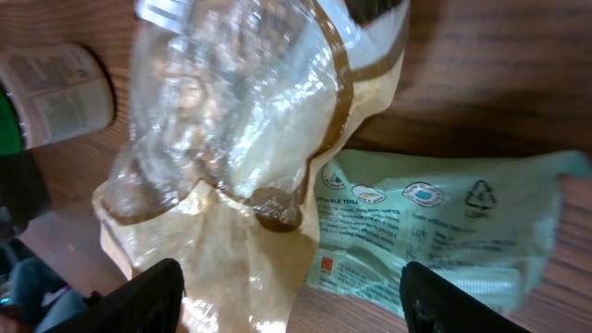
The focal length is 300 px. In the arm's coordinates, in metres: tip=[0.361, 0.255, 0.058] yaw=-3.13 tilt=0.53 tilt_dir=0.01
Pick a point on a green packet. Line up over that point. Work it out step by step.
Green packet: pixel (457, 214)
Where the gripper would land: (348, 206)
Error right in the picture: about 0.041 m
Error up in the picture: about 0.009 m (measured in the arm's xy plane; from this camera angle, the point appears below the landing spot)
Picture right, in the arm's axes = (cos(yaw), sin(yaw)) = (cos(-3.13), sin(-3.13)) = (-1.000, -0.012)
Picture up, in the arm's axes = (-sin(yaw), cos(yaw)) = (0.012, -1.000)
Move = error right * picture right + error up * picture up = 0.041 * (-1.000, -0.012) + 0.009 * (0.012, -1.000) = (-0.041, -0.009) m
Goal = tip + move = (0.361, 0.255) + (-0.041, -0.009) = (0.320, 0.246) m
Distance to move = sqrt((-0.041)^2 + (-0.009)^2) = 0.042 m
Lined up before the move (within 0.02 m)? 0.042 >= 0.02, so no
